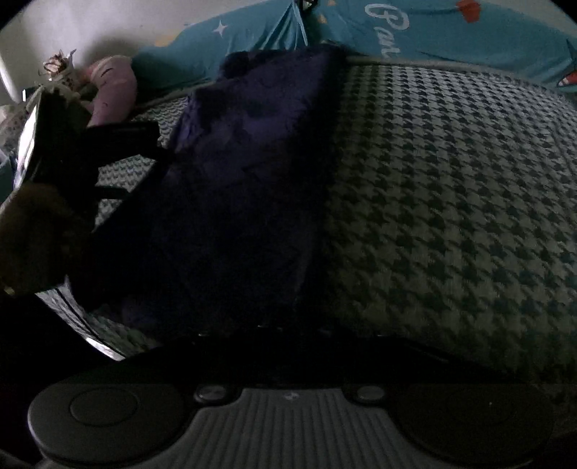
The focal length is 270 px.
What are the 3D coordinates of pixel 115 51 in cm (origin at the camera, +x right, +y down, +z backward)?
(-59.0, -66.6, -56.1)

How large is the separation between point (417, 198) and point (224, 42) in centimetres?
55.5

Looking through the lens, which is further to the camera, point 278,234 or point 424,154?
point 424,154

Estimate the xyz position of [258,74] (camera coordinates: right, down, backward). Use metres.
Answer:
(-0.047, -0.252, -0.322)

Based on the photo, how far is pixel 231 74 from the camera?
0.350m

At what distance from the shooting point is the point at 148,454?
34 millimetres

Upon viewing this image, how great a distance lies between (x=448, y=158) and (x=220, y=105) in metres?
0.276

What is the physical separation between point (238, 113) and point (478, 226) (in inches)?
11.21

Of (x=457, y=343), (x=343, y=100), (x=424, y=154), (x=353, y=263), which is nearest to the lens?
(x=457, y=343)

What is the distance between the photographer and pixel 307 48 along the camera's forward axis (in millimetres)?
374

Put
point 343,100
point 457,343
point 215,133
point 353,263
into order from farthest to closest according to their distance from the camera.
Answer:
point 343,100 → point 215,133 → point 353,263 → point 457,343

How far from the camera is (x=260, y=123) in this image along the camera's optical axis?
26.9 centimetres

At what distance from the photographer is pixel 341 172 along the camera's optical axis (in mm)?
245

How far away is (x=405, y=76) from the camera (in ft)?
1.104

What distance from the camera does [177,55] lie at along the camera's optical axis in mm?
497

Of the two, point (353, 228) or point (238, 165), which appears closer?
point (353, 228)

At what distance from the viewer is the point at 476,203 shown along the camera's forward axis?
18.4 centimetres

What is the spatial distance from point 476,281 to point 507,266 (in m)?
0.032

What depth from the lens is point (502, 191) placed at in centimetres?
18.3

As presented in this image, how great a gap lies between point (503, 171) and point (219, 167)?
287 mm

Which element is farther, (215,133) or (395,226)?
(215,133)

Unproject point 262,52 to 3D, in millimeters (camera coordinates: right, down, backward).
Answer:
(-52, -358, -386)

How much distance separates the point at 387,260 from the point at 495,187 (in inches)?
5.35
